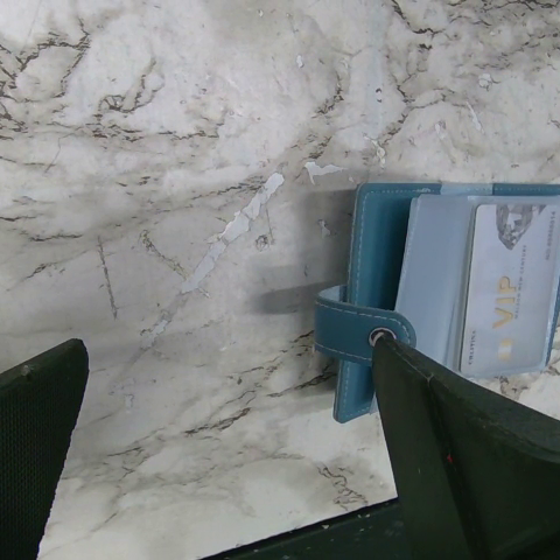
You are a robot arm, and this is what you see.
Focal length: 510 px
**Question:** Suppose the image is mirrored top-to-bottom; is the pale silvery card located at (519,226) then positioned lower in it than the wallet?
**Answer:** Yes

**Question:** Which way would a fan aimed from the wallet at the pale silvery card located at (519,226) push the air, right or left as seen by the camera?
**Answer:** Right

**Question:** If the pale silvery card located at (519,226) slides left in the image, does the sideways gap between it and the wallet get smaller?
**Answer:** Yes

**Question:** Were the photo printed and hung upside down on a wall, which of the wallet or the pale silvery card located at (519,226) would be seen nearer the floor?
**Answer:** The pale silvery card

